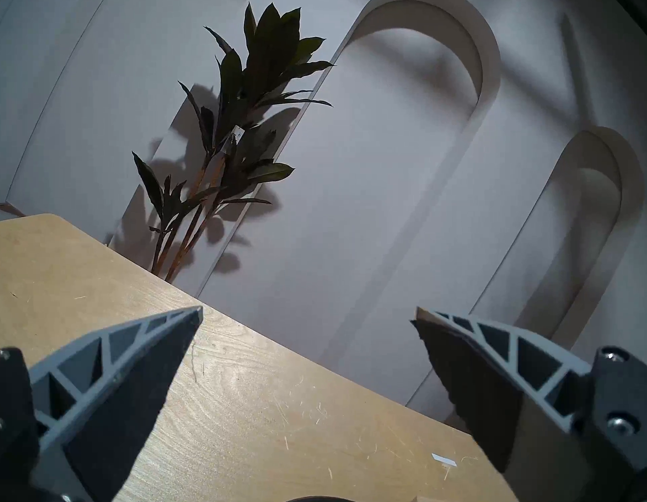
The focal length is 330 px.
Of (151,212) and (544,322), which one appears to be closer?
(151,212)

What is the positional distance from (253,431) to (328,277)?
1519 millimetres

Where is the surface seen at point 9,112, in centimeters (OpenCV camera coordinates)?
(-163.6, -68.8, 131.9)

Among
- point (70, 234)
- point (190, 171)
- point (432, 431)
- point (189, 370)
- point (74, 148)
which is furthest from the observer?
point (74, 148)

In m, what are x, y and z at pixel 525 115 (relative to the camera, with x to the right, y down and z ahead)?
(1.055, -0.688, 1.550)

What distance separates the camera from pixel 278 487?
0.269 m

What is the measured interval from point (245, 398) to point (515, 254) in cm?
199.6

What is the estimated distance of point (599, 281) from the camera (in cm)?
186.6

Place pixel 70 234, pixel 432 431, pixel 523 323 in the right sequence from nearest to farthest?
pixel 70 234 → pixel 432 431 → pixel 523 323

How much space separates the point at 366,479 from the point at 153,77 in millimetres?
1881

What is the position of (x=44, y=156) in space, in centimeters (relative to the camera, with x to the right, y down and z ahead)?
(-155.5, -50.1, 154.7)

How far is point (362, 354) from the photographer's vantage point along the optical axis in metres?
1.762

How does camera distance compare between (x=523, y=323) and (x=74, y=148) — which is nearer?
(x=74, y=148)

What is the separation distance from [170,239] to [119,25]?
1.209m

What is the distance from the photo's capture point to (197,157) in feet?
4.742

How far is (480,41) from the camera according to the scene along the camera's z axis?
5.141 ft

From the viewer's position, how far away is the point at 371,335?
173.9cm

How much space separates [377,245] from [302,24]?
1.184 metres

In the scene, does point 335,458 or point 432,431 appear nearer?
point 335,458

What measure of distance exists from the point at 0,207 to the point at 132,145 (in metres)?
0.926

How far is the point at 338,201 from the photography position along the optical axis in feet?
5.746

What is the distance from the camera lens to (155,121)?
1.562m

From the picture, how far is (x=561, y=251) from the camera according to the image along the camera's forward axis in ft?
6.356
